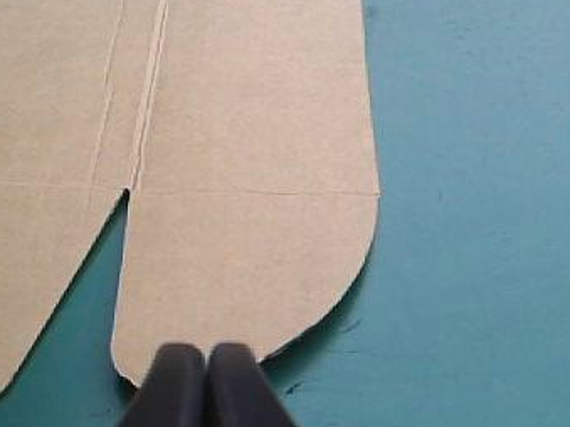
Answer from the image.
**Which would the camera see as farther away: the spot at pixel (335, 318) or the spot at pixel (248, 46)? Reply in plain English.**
The more distant is the spot at pixel (248, 46).

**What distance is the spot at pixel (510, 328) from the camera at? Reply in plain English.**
It's about 29.8 centimeters away.

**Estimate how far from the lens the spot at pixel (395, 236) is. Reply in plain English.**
Close to 32.2 centimeters.

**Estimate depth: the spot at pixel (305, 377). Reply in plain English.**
28.1 centimeters or so.

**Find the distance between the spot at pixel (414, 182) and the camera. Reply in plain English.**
Depth: 34.1 centimeters.

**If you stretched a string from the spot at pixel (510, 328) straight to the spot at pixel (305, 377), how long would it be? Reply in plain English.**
Estimated: 7.4 centimeters.

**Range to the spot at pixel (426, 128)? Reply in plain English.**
The spot at pixel (426, 128) sits about 36.3 centimeters away.

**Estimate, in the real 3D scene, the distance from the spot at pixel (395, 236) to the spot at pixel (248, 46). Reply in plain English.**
Close to 13.0 centimeters.

